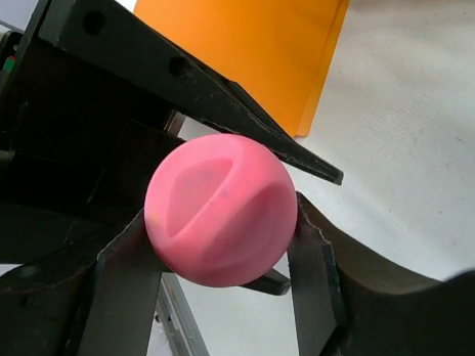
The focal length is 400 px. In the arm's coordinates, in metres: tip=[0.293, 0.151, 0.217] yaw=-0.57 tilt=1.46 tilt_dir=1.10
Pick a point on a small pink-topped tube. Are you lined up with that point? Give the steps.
Small pink-topped tube: pixel (221, 209)
Going straight down, the gripper lands at: (424, 288)
Gap right in the image ≈ 0.023 m, after correcting for the viewing angle (in raw pixels, the point is left of the landing spot)
Gap up in the image ≈ -0.020 m, after correcting for the viewing angle (in raw pixels, the point is above the landing spot)
Image right, in the arm's axes = (cos(yaw), sin(yaw)) = (cos(-0.57), sin(-0.57)) = (0.842, -0.540)
Image up, in the arm's axes = (-sin(yaw), cos(yaw)) = (0.540, 0.842)
Move = gap right · image right + gap up · image up = 0.023 · (0.842, -0.540) + (-0.020) · (0.540, 0.842) = (0.009, -0.029) m
New position = tip + move = (0.293, 0.151) + (0.009, -0.029) = (0.302, 0.122) m
Distance to move = √(0.009² + (-0.029)²) = 0.030 m
Lined up (within 0.02 m)? 0.030 ≥ 0.02, so no
